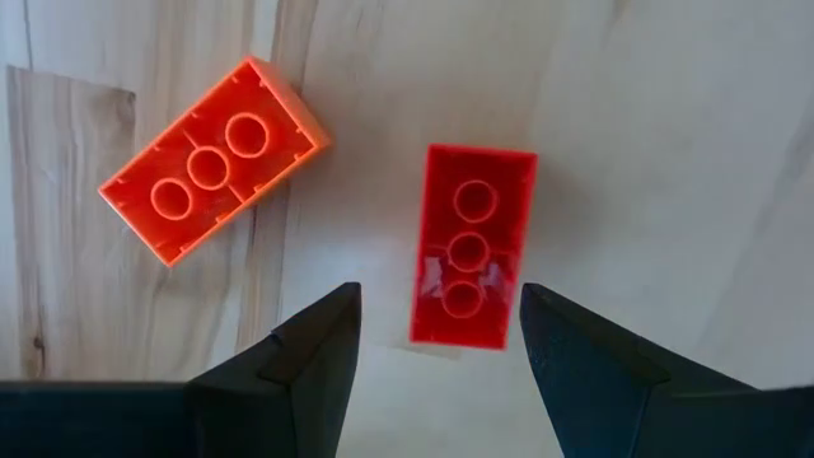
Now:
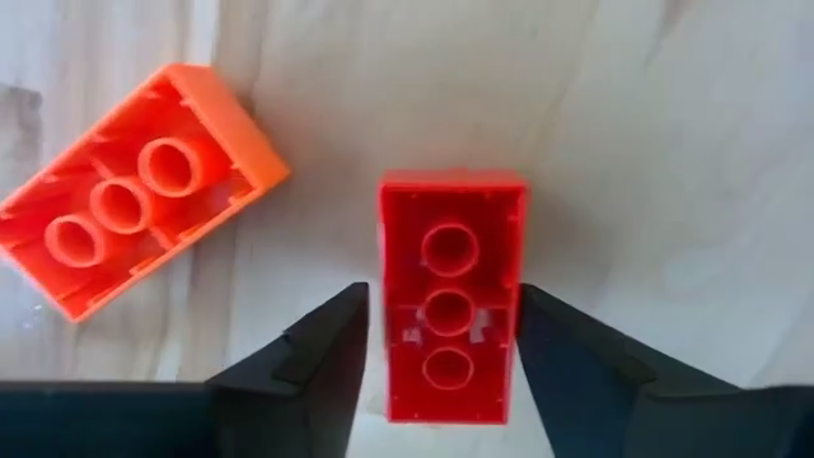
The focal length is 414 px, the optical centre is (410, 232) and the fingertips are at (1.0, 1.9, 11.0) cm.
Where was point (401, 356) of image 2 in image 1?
[425, 287]
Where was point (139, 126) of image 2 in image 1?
[224, 105]
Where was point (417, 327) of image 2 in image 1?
[440, 266]
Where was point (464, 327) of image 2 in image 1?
[479, 265]
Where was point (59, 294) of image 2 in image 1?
[156, 243]
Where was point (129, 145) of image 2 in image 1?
[215, 121]
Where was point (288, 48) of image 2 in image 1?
[328, 49]
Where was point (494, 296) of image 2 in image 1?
[504, 245]
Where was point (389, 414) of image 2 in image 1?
[411, 336]
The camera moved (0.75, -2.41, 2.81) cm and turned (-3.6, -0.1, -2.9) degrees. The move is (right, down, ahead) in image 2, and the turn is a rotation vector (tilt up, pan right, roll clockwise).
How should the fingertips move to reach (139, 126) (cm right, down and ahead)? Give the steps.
Match in image 1: (224, 105)
Lens distortion: small
With the camera's turn undone = (224, 105) rotated by (3.6, 0.1, 2.9) degrees = (228, 67)
Shift in x = 228 - 139 = 89 px
Pixels from centre = 228 - 410 = -182 px
Depth = (focal length * move right - pixels from centre * move ahead) / shift = (414 * 0.75 - (-182) * 2.81) / 89 = (310.5 - (-511.42)) / 89 = 821.92 / 89 = 9.2 cm
Right of the camera = (x - centre x) * depth / focal length = (139 - 410) * 9.2 / 414 = -6.0 cm
Down from the camera = (y - centre y) * depth / focal length = (126 - 232) * 9.2 / 414 = -2.4 cm
From the fingertips = (right, down, depth) - fingertips = (-6.0, -2.4, 9.2) - (1.0, 1.9, 11.0) = (-7.0, -4.3, -1.8) cm
Would the fingertips close on that exact spot? no
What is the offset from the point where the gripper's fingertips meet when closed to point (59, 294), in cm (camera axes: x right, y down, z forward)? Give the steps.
Match in image 1: (156, 243)
Lens distortion: small
With the camera's turn undone = (156, 243) rotated by (3.6, 0.1, 2.9) degrees = (157, 204)
Shift in x = 157 - 59 = 98 px
Pixels from centre = 157 - 410 = -253 px
Depth = (focal length * move right - pixels from centre * move ahead) / shift = (414 * 0.75 - (-253) * 2.81) / 98 = (310.5 - (-710.93)) / 98 = 1021.43 / 98 = 10.4 cm
Right of the camera ≈ -9.0 cm
Down from the camera ≈ 1.6 cm
From the fingertips = (right, down, depth) - fingertips = (-9.0, 1.6, 10.4) - (1.0, 1.9, 11.0) = (-10.0, -0.3, -0.6) cm
Would the fingertips close on that exact spot? no
